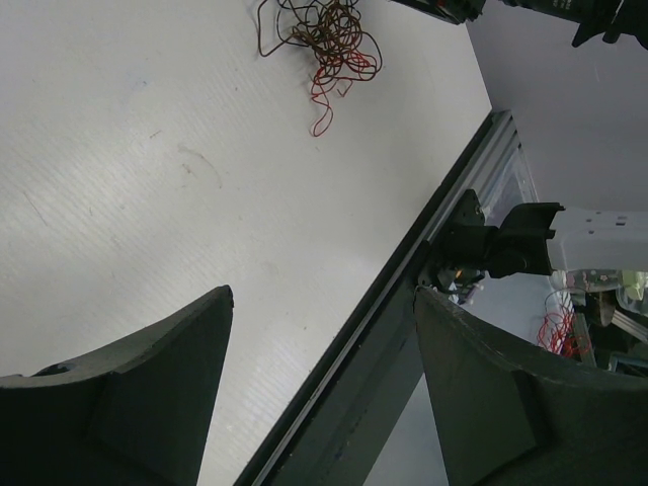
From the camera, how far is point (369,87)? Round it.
46 cm.
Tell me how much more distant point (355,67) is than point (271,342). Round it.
6 cm.
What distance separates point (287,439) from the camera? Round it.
40 cm.
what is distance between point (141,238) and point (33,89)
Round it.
11 cm.
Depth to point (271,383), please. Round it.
38 cm.
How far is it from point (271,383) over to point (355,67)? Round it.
34 cm.
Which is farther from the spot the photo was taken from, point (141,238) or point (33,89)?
Point (141,238).
